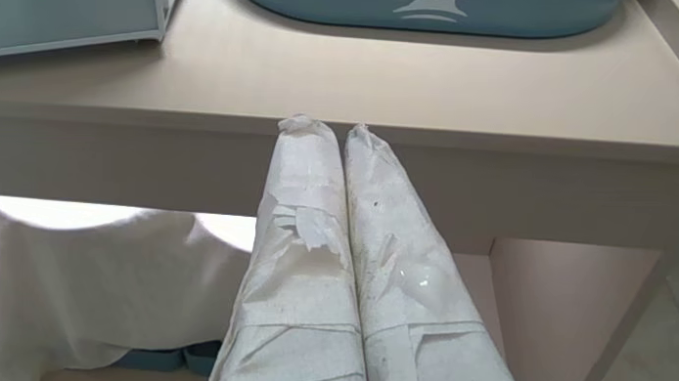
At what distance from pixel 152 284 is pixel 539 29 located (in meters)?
0.474

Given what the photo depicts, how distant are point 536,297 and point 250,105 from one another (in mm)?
497

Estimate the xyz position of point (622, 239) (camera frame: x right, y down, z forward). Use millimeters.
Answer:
(212, 37, 497)

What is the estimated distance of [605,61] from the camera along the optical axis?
0.500 metres

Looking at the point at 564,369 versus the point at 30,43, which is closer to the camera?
the point at 30,43

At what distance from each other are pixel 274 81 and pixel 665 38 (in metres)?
0.319

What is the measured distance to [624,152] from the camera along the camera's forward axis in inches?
16.97

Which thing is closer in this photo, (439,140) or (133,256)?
(439,140)

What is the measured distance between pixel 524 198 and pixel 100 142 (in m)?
0.305

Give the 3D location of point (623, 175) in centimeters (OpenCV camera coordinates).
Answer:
(19.3, -1.0, 45.1)

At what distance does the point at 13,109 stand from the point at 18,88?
0.056 ft

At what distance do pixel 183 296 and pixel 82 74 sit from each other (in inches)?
13.19

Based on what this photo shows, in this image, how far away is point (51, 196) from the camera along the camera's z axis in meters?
0.478

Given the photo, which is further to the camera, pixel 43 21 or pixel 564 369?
pixel 564 369

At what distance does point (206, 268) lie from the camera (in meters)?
0.676

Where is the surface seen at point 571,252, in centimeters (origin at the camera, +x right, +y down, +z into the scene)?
(24.2, 6.5, 68.8)

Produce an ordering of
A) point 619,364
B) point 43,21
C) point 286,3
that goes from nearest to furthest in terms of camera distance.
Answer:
point 43,21
point 286,3
point 619,364

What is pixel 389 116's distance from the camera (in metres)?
0.426

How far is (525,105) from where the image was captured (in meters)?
0.447

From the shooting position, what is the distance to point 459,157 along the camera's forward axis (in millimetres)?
438

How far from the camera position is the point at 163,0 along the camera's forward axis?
446 millimetres

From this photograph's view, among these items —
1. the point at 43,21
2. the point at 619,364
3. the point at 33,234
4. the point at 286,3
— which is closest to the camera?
the point at 43,21

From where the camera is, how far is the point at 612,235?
0.494 m
